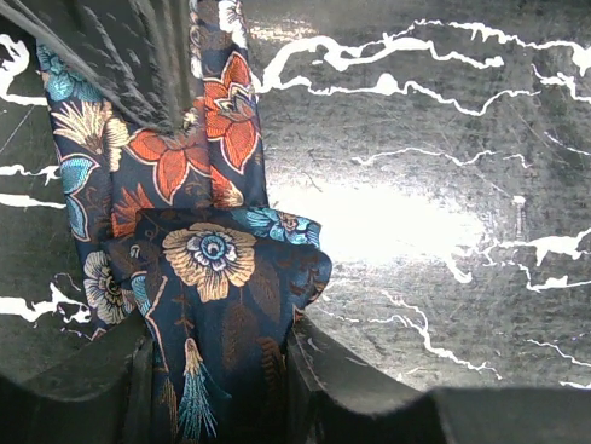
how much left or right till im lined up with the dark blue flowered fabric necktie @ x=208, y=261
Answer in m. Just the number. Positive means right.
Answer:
-0.004
